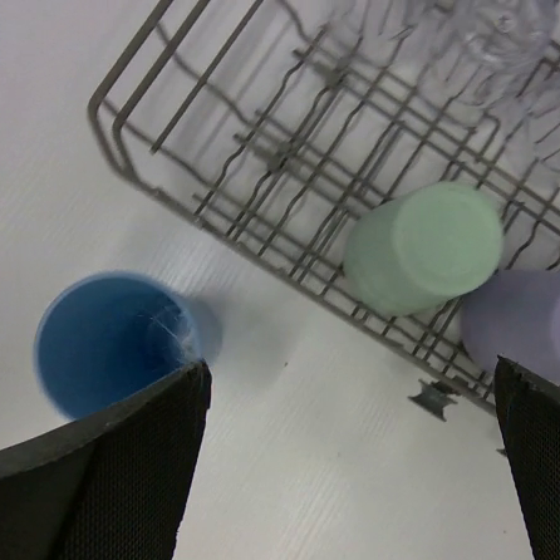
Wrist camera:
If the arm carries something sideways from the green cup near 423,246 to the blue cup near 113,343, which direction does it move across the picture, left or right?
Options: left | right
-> left
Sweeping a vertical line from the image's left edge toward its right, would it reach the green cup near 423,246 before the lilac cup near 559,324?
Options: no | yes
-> yes
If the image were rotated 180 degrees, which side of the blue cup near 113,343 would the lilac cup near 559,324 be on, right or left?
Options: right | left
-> left
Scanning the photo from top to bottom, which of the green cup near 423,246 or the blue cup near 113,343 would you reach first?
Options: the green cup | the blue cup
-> the green cup
